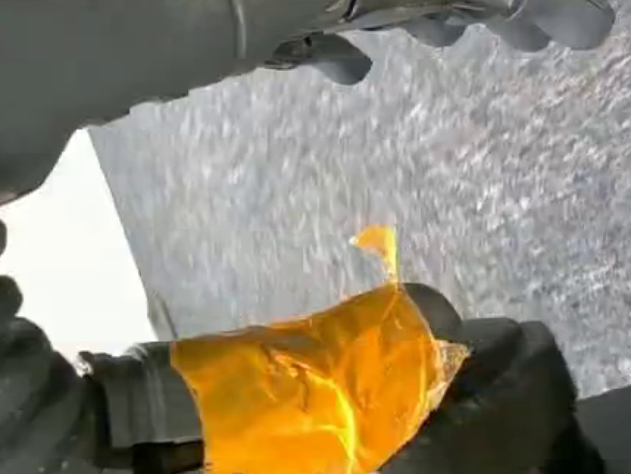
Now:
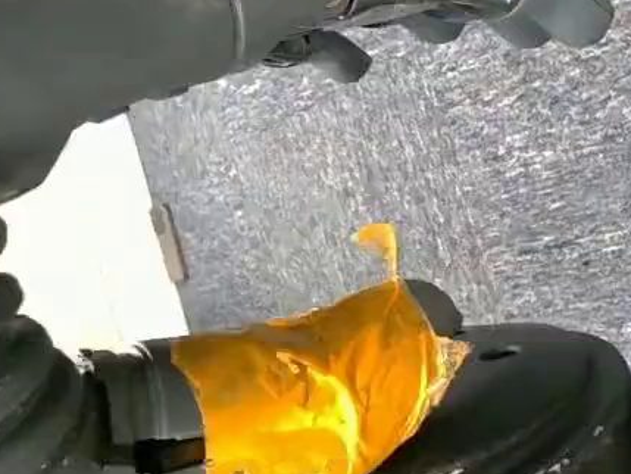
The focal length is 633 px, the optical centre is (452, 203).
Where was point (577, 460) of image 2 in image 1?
[493, 398]
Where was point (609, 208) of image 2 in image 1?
[590, 247]
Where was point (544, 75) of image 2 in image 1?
[512, 127]
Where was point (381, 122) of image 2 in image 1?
[362, 193]
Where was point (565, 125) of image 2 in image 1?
[537, 172]
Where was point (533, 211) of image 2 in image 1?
[517, 259]
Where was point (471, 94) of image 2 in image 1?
[445, 155]
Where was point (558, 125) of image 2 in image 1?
[530, 173]
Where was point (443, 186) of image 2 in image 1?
[428, 246]
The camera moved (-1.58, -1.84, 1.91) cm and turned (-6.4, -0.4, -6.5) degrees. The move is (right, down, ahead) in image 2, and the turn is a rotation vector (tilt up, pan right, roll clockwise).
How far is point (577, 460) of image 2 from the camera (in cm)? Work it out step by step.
Same point in image 1: (493, 398)
Lens distortion: small
With the camera's turn undone = (493, 398) rotated by (6.4, 0.4, 6.5) degrees = (478, 327)
Shift in y = 327 - 460 = -133 px
Pixels from centre = 327 - 203 = 124 px
Depth = (focal length × move down - pixels from centre × move ahead) / shift = (633 × (-1.84) - 124 × 1.91) / (-133) = (-1164.72 - 236.84) / (-133) = -1401.56 / (-133) = 10.5 cm
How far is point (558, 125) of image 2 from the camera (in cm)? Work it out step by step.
Same point in image 1: (530, 173)
Lens distortion: small
With the camera's turn undone = (530, 173) rotated by (6.4, 0.4, 6.5) degrees = (542, 111)
Shift in x = 542 - 558 = -16 px
Pixels from centre = 542 - 452 = 90 px
Depth = (focal length × move right - pixels from centre × move ahead) / shift = (633 × (-1.58) - 90 × 1.91) / (-16) = (-1000.14 - 171.9) / (-16) = -1172.04 / (-16) = 73.3 cm
